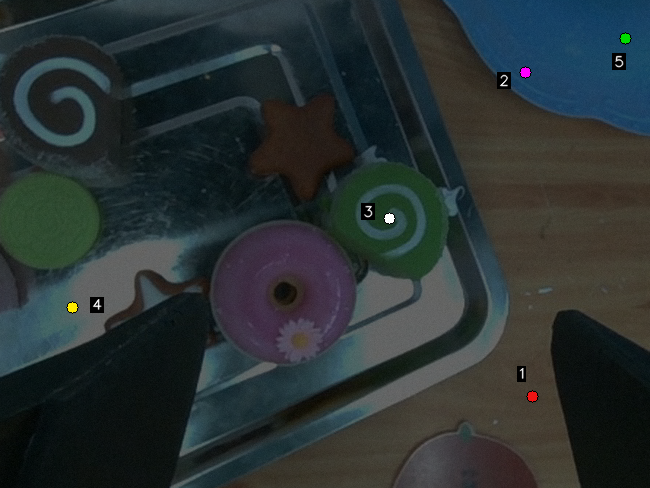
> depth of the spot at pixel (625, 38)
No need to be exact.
~35 centimeters
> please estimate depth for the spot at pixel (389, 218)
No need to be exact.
~30 centimeters
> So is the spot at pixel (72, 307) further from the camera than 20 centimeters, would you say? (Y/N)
Y
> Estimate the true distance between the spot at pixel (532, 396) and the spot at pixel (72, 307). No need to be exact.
~25 centimeters
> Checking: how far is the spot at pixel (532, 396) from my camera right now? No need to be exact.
~35 centimeters
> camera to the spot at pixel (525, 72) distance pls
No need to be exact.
~33 centimeters
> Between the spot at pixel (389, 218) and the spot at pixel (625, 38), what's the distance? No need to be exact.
~19 centimeters
